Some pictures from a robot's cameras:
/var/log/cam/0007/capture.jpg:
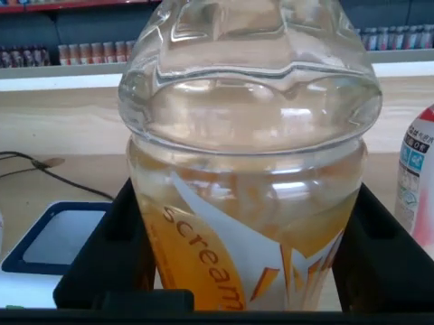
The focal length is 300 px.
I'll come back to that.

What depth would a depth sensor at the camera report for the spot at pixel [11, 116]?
Approximately 21.5 in.

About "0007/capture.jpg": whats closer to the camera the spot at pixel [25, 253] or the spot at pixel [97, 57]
Going with the spot at pixel [25, 253].

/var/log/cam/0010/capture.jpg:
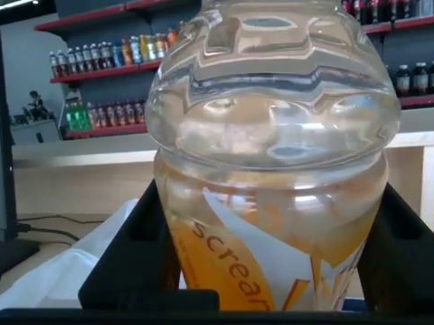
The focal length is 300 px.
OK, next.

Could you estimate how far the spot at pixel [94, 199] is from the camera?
25.7 in.

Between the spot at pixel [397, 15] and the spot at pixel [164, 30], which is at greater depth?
The spot at pixel [164, 30] is the more distant one.

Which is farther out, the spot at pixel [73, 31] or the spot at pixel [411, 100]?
Looks like the spot at pixel [73, 31].

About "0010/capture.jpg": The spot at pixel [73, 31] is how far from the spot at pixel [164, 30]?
roughly 26.4 in

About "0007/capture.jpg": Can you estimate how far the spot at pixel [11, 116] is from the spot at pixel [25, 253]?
Just about 16.7 in.

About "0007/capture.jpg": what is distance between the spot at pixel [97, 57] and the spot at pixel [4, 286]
Just about 74.1 in.

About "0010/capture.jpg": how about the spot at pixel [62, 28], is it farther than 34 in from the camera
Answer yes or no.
yes

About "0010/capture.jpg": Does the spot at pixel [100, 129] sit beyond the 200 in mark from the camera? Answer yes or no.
no

